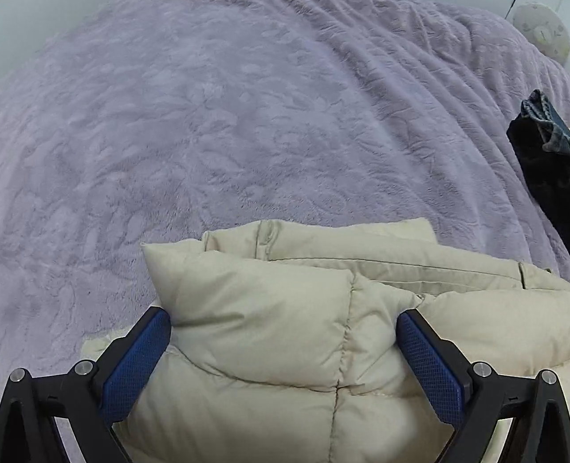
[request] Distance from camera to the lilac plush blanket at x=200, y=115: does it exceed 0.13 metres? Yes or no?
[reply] Yes.
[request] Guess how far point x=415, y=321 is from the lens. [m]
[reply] 0.100 metres.
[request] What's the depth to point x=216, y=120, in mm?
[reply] 198 millimetres.
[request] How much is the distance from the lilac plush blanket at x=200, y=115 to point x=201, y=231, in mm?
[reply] 107 millimetres.
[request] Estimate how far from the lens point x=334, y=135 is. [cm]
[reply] 21.1 centimetres.
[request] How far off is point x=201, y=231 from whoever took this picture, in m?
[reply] 0.151 metres.
